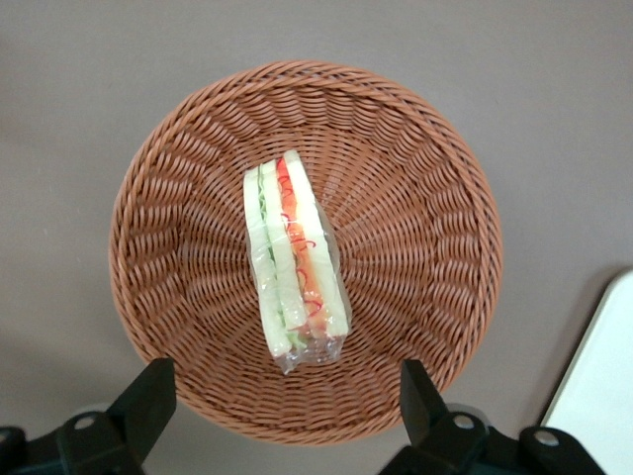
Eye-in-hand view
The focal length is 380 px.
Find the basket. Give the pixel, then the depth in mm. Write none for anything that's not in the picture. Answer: [419, 247], 321mm
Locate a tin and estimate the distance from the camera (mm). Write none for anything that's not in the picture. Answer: none
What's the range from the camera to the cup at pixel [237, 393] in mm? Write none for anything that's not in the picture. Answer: none
